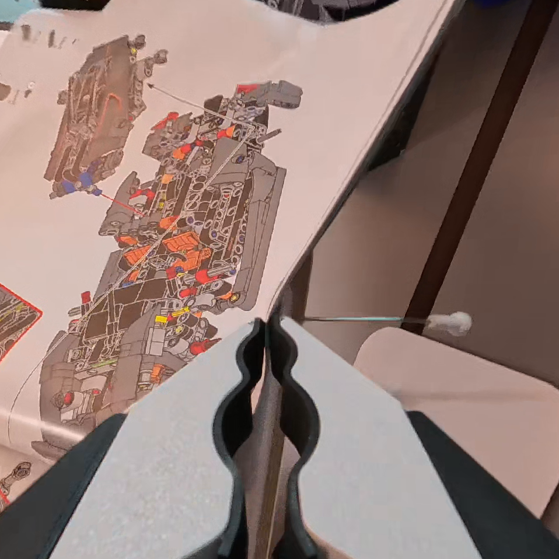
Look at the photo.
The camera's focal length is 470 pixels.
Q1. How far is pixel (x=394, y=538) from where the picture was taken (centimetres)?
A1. 6.4cm.

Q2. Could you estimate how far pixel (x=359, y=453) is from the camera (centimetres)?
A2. 8.1cm.

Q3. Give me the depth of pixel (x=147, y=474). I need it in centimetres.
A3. 7.5cm.

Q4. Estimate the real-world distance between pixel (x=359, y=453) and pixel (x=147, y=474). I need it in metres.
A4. 0.038m.

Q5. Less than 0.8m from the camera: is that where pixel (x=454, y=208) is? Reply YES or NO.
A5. YES.

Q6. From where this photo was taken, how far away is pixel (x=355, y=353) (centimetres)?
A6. 38.3cm.

